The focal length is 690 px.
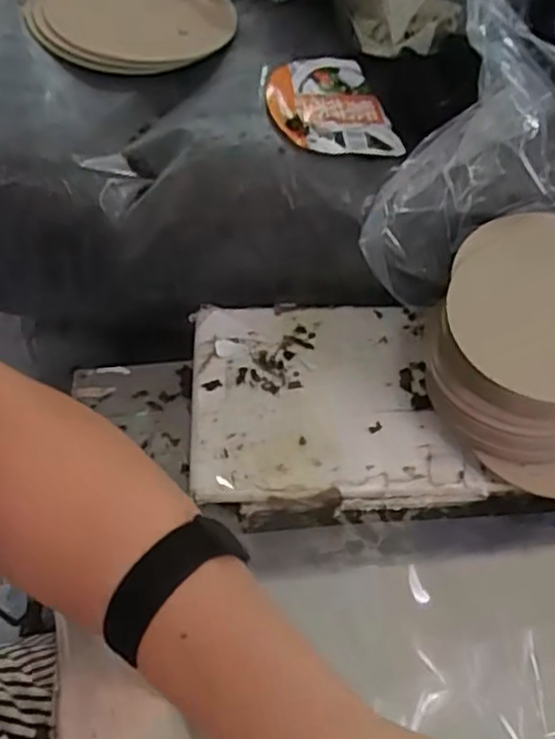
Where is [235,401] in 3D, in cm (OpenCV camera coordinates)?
(-3.1, 2.5, 52.6)

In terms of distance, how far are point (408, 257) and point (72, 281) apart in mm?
280

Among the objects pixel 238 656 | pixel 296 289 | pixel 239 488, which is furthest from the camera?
pixel 296 289

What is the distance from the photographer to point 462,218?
0.53 m

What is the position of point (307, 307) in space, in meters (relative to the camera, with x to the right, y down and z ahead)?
(0.026, -0.051, 0.588)

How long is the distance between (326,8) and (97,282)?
1.003 feet

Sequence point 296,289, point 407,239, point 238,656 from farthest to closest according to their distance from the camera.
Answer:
point 296,289, point 407,239, point 238,656

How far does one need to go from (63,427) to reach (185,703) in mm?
140

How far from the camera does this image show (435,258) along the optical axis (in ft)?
1.76

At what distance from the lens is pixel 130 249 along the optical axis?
58.1 centimetres

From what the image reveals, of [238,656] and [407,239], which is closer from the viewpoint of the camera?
[238,656]

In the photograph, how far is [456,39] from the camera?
1.874ft

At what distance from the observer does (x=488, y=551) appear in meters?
0.46

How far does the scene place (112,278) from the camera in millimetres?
605

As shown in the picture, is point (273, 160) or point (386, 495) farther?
point (273, 160)

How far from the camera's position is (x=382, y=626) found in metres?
0.42

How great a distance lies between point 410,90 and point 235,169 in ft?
0.55

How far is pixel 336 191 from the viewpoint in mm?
541

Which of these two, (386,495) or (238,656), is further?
(386,495)

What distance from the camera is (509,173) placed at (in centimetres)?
51.7

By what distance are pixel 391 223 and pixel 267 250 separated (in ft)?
0.34

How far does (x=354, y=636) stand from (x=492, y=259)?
271 mm

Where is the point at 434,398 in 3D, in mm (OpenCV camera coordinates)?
(115, 22, 498)
